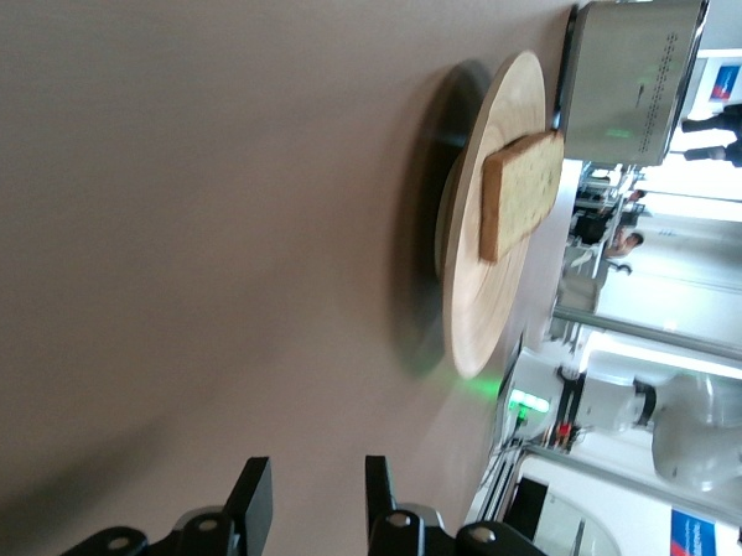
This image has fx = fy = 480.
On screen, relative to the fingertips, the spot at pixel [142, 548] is lower.
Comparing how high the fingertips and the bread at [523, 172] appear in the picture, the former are lower.
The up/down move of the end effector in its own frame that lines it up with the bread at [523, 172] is 15.8 centimeters up.
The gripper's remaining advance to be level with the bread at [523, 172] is 29.9 centimeters.
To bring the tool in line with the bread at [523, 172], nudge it right.
